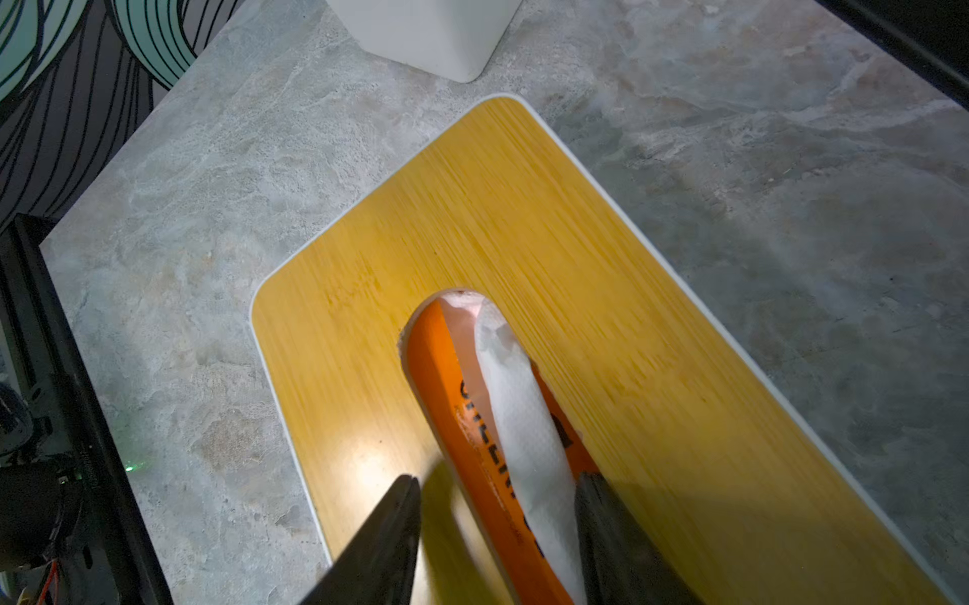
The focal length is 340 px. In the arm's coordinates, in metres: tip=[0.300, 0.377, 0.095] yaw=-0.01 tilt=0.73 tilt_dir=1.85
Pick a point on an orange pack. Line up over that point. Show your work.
Orange pack: at (445, 418)
Spot straight below the gripper: (495, 492)
Offset right in the image ≈ -0.016 m
Offset up in the image ≈ 0.018 m
Image right, in the arm's axes = (cos(yaw), sin(yaw)) = (cos(-0.01), sin(-0.01)) = (1.000, -0.010)
Image up, in the arm's axes = (-sin(yaw), cos(yaw)) = (0.010, 1.000)
Move = offset right * image right + offset up * image up = -0.016 * (1.000, -0.010) + 0.018 * (0.010, 1.000) = (-0.016, 0.018) m
New position = tip + move = (0.300, 0.377) + (-0.016, 0.018) = (0.284, 0.395) m
Distance to move = sqrt((-0.016)^2 + 0.018^2) = 0.024 m
Lined up already (within 0.02 m)? 0.024 >= 0.02, so no
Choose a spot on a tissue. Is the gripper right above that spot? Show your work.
Tissue: at (520, 418)
Spot straight below the gripper: (495, 492)
Offset right in the image ≈ 0.008 m
Offset up in the image ≈ 0.019 m
Image right, in the arm's axes = (cos(yaw), sin(yaw)) = (cos(-0.01), sin(-0.01)) = (1.000, -0.010)
Image up, in the arm's axes = (-sin(yaw), cos(yaw)) = (0.010, 1.000)
Move = offset right * image right + offset up * image up = 0.008 * (1.000, -0.010) + 0.019 * (0.010, 1.000) = (0.008, 0.019) m
New position = tip + move = (0.300, 0.377) + (0.008, 0.019) = (0.308, 0.396) m
Distance to move = sqrt(0.008^2 + 0.019^2) = 0.021 m
Lined up (within 0.02 m)? 0.021 >= 0.02, so no
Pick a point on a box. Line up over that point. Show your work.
Box: at (525, 209)
Spot straight below the gripper: (495, 492)
Offset right in the image ≈ 0.009 m
Offset up in the image ≈ 0.080 m
Image right, in the arm's axes = (cos(yaw), sin(yaw)) = (cos(-0.01), sin(-0.01)) = (1.000, -0.010)
Image up, in the arm's axes = (-sin(yaw), cos(yaw)) = (0.010, 1.000)
Move = offset right * image right + offset up * image up = 0.009 * (1.000, -0.010) + 0.080 * (0.010, 1.000) = (0.010, 0.080) m
New position = tip + move = (0.300, 0.377) + (0.010, 0.080) = (0.310, 0.457) m
Distance to move = sqrt(0.010^2 + 0.080^2) = 0.081 m
Lined up already (within 0.02 m)? 0.081 >= 0.02, so no
